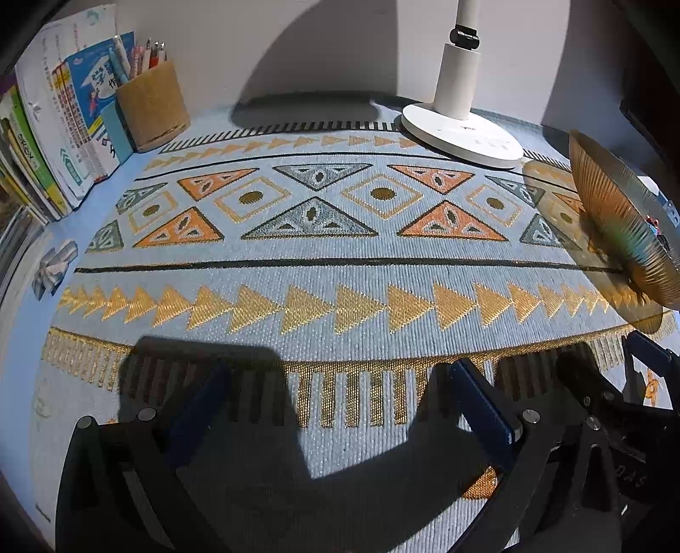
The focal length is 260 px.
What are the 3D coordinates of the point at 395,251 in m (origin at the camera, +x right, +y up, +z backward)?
(0.035, 0.019, -0.151)

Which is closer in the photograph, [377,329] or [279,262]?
[377,329]

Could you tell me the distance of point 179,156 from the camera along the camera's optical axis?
237 mm

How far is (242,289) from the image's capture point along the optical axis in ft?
0.45

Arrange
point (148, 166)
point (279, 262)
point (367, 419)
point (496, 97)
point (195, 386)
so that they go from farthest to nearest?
point (496, 97), point (148, 166), point (279, 262), point (367, 419), point (195, 386)

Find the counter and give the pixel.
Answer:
(26, 323)

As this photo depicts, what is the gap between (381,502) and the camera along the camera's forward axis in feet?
0.26

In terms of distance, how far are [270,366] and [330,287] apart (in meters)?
0.05

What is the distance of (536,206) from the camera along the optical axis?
18.6 cm

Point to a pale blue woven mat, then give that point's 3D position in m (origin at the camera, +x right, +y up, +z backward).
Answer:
(332,264), at (-0.003, 0.011, -0.146)

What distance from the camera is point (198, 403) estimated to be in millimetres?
75

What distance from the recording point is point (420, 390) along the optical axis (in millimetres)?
106

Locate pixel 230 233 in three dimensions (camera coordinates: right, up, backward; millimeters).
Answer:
(-70, 34, -161)

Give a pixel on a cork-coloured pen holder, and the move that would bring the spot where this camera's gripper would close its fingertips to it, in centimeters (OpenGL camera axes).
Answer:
(153,106), offset (-24.6, 27.2, -9.3)

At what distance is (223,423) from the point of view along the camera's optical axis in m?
0.10

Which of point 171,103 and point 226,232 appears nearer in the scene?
point 226,232

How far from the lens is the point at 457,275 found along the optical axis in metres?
0.14

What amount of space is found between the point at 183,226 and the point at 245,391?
13.2 centimetres

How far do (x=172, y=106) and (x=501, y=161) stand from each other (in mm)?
416

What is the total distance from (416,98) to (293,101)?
18.1cm
